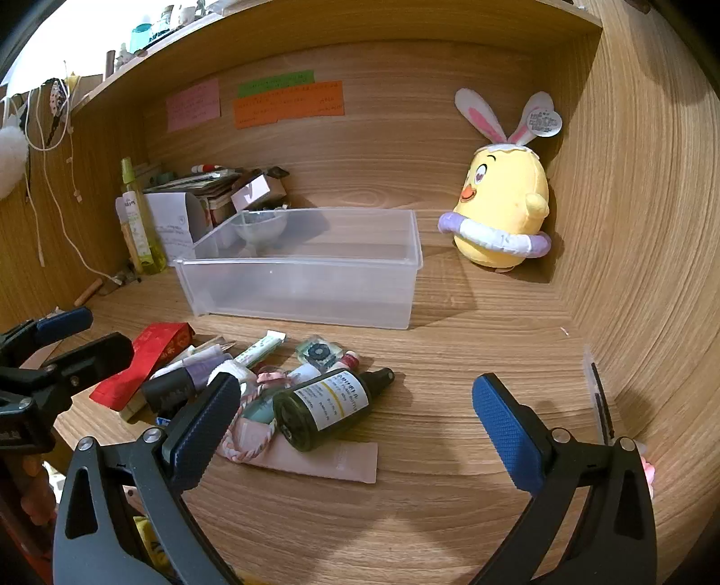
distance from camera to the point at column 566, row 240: 0.28 meters
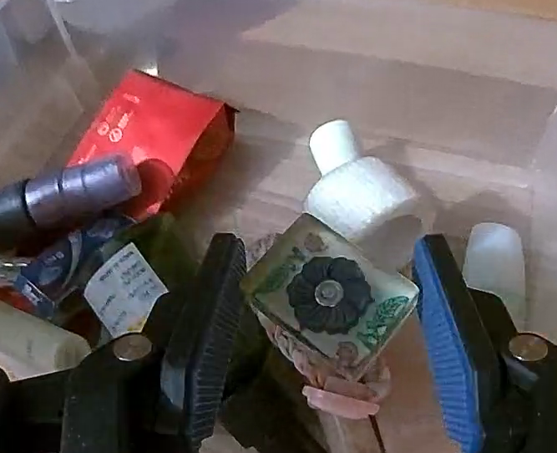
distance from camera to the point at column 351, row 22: 0.18 meters
